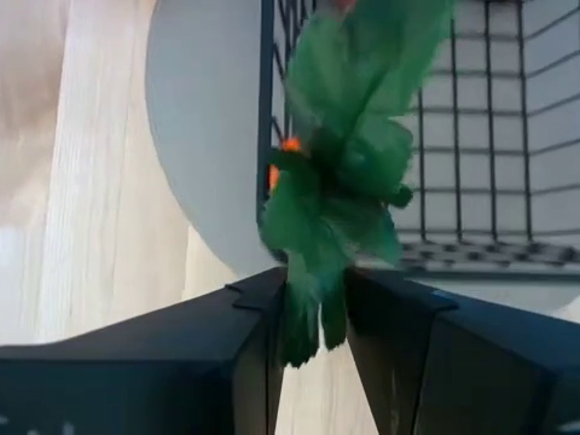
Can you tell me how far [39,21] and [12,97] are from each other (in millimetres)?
58

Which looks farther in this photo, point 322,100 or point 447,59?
point 447,59

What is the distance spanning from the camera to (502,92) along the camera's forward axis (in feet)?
0.949

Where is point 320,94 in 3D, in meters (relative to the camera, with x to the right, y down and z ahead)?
(0.006, -0.026, 0.083)

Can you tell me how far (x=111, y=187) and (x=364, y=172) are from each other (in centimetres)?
21.8

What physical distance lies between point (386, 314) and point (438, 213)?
0.706 ft

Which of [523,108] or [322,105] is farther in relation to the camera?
[523,108]

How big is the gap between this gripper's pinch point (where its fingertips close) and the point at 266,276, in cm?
2.0

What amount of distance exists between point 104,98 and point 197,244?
0.121 m

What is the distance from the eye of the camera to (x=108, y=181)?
0.261 metres

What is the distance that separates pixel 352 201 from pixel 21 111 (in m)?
0.267

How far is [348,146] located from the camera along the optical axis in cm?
8.7

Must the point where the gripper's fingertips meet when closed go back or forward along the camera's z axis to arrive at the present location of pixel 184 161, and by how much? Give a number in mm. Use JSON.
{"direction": "forward", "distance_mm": 156}

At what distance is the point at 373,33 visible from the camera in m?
0.078

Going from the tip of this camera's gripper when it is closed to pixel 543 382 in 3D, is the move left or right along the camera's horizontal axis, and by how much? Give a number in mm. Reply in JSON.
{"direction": "right", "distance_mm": 18}

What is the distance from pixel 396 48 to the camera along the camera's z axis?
0.259 feet

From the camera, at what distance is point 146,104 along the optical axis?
0.880ft

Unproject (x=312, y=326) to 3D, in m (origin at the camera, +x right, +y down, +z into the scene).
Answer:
(0.005, 0.026, 0.093)

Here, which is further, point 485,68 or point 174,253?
point 485,68

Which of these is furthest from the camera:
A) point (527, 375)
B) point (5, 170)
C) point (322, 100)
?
point (5, 170)

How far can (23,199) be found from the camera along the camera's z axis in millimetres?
254

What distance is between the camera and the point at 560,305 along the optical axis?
0.277m

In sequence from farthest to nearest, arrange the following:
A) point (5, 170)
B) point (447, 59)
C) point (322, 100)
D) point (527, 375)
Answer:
1. point (447, 59)
2. point (5, 170)
3. point (322, 100)
4. point (527, 375)

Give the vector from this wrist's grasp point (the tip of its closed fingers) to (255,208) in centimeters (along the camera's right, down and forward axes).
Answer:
(-3.1, -2.6, 15.3)

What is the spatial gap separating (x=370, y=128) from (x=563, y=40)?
308mm

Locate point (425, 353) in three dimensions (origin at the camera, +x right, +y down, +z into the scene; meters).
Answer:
(0.022, 0.022, 0.063)

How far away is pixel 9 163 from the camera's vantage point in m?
0.256
